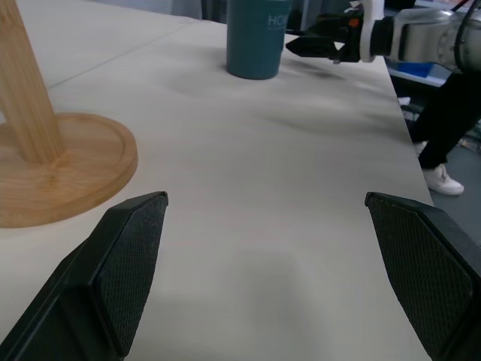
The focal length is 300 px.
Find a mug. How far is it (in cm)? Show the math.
Location: (256, 37)
Endpoints: (227, 39), (283, 40)
Apparent size = sqrt((283 - 227)^2 + (40 - 39)^2) = 56 px
True size: about 7.2 cm
Depth = focal length * true size / apparent size = 300 * 7.2 / 56 = 38.6 cm
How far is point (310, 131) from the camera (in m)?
0.304
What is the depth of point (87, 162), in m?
0.215
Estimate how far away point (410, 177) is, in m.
0.263
